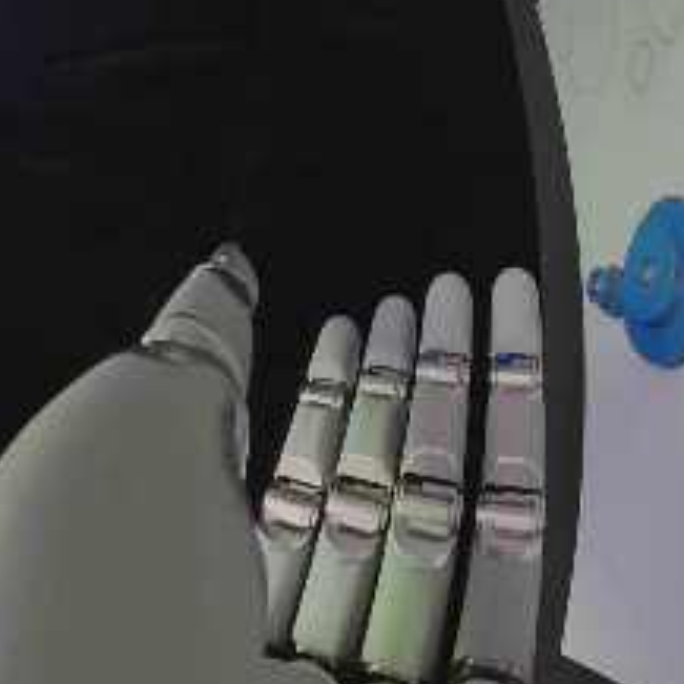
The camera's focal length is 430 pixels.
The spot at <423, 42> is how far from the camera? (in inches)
Looks like 31.6 in.
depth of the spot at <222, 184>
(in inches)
Looks like 26.9 in.
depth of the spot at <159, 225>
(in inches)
25.8 in.
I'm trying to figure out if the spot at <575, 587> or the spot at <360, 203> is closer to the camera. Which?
The spot at <575, 587>, I think.
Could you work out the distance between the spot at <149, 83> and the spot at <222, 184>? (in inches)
Best guess: 10.1 in.
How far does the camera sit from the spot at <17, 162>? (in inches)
26.4 in.
